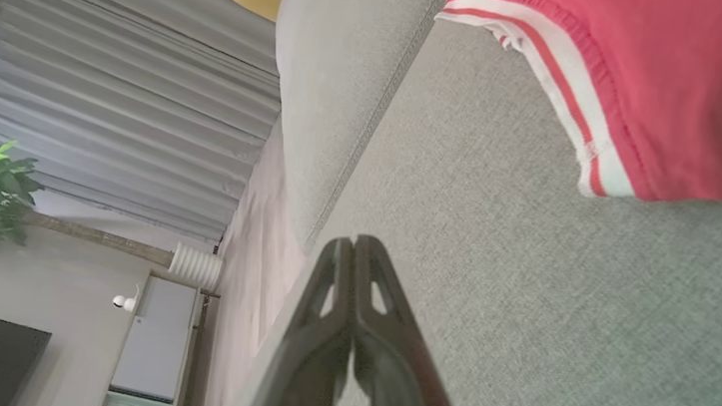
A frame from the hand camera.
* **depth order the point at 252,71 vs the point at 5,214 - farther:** The point at 252,71
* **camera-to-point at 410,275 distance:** 25.7 cm
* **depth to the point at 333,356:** 7.4 cm
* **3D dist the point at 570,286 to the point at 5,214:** 377.5 cm
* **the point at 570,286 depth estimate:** 17.0 cm
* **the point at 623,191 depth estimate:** 14.5 cm
